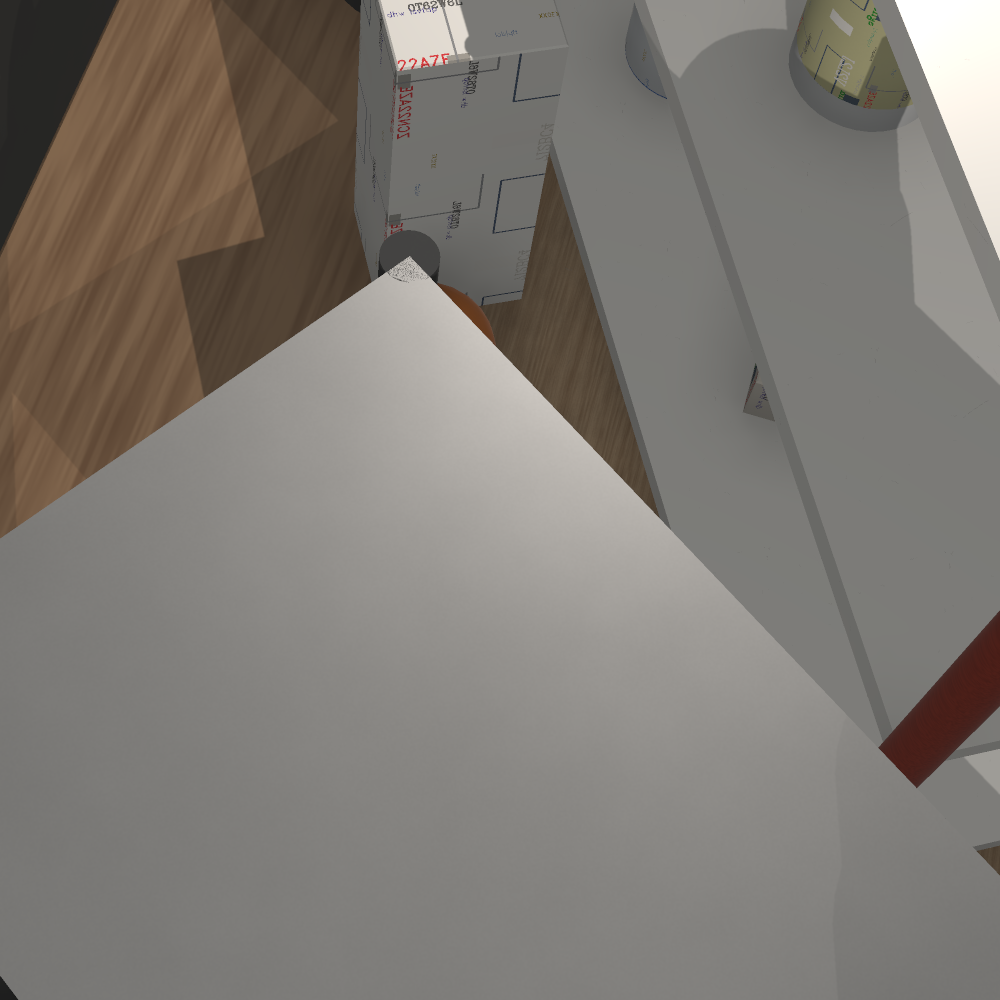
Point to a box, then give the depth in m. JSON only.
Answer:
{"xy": [457, 132], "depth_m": 0.816}

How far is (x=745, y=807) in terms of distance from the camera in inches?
18.38

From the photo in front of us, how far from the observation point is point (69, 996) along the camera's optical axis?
0.435 metres

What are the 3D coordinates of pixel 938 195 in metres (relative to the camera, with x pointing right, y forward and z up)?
(0.174, 0.761, 0.120)

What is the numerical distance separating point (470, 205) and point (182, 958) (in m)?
0.495

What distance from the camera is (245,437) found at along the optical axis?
0.497 metres

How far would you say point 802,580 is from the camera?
897mm

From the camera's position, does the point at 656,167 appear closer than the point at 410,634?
No

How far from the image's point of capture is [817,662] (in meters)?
0.880

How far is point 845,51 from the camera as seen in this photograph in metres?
0.735

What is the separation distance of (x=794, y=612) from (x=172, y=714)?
477 mm

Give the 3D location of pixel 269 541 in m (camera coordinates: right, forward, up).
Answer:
(-0.058, 0.485, -0.010)

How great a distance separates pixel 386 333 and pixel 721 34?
33.1 cm

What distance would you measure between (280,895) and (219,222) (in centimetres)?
57.4

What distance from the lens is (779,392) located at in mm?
717

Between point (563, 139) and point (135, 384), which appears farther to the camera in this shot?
point (563, 139)

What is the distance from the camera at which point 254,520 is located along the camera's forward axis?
48.7 cm

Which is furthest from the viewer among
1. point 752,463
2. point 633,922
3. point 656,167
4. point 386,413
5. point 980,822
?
point 656,167
